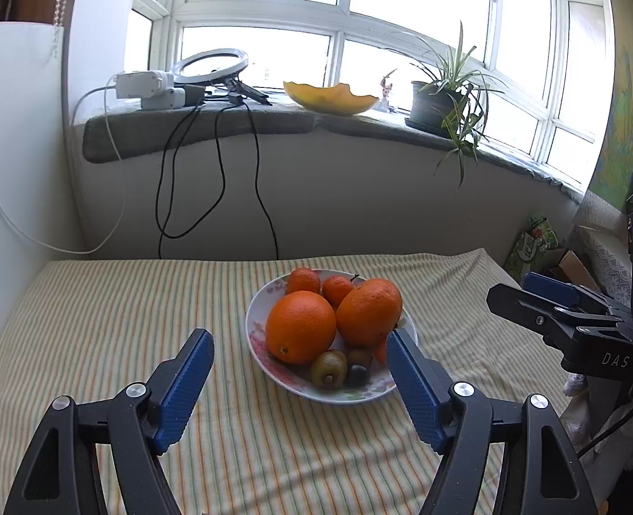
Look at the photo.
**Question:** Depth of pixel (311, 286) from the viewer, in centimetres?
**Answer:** 30.0

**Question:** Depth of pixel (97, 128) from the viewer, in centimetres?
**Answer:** 33.7

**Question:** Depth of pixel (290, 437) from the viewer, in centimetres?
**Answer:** 20.0

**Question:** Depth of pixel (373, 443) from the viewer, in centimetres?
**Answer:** 20.3

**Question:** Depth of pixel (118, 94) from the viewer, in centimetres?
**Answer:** 36.8

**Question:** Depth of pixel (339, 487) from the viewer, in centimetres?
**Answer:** 16.7

